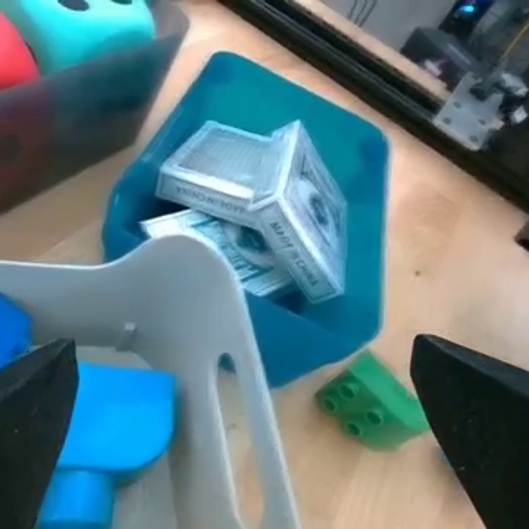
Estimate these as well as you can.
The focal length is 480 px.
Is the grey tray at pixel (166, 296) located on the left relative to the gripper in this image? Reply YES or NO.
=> YES.
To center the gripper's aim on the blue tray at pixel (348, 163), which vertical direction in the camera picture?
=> Up.
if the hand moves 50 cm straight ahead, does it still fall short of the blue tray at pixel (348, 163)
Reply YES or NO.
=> NO.
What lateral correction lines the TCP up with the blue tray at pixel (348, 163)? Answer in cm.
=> 9.1 cm right.
